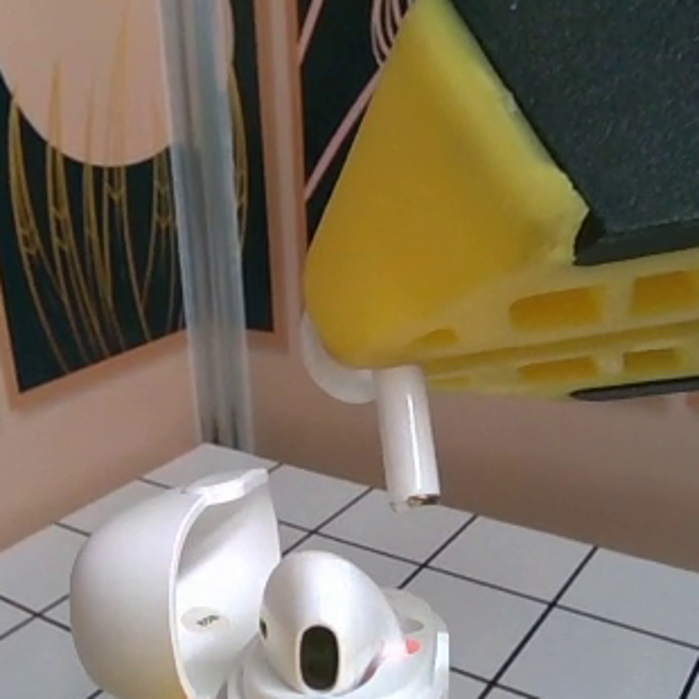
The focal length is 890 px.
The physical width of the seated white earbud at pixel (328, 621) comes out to 1.3 cm.
